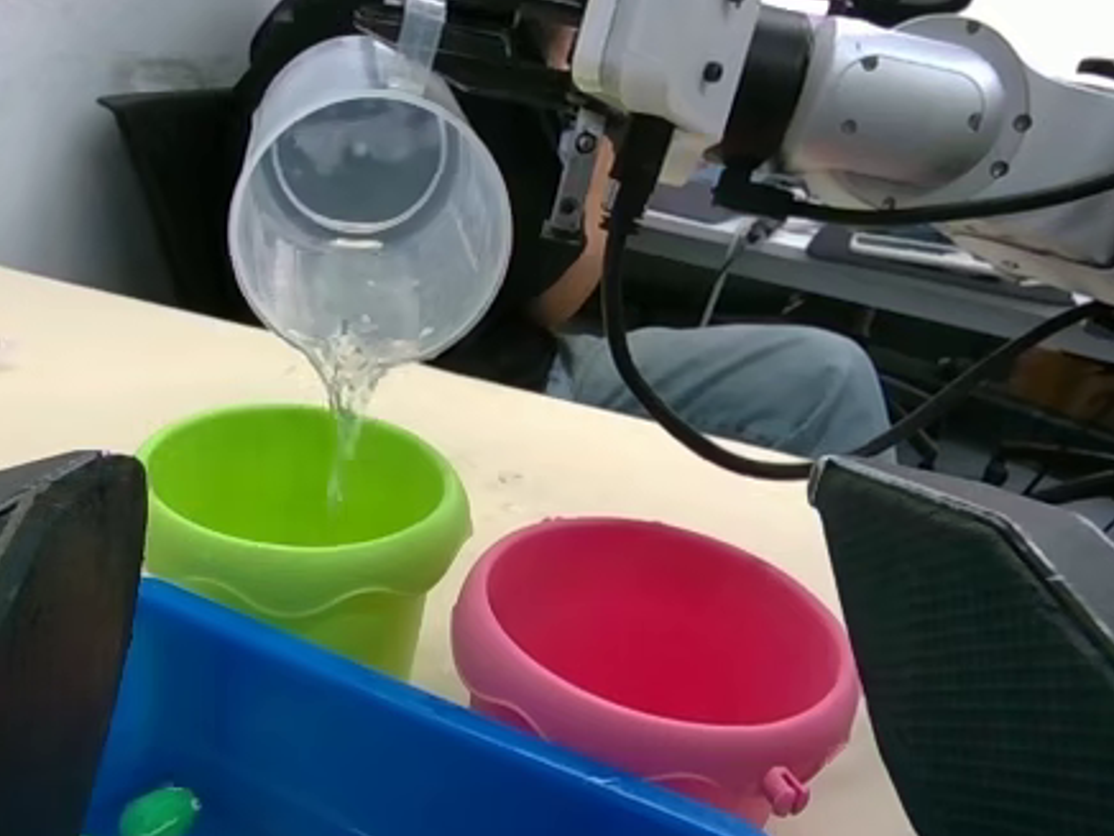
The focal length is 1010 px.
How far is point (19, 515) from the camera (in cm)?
7.3
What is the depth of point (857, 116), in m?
0.294
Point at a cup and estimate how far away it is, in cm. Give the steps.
Location: (366, 208)
Endpoints: (340, 345), (412, 65)
Size in the image = sqrt((412 - 340)**2 + (345 - 65)**2) = 289 px
Actual size ~ 9.4 cm
Distance from the camera = focal length * actual size / size in the image = 1010 * 9.4 / 289 = 32.9 cm
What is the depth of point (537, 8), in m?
0.287
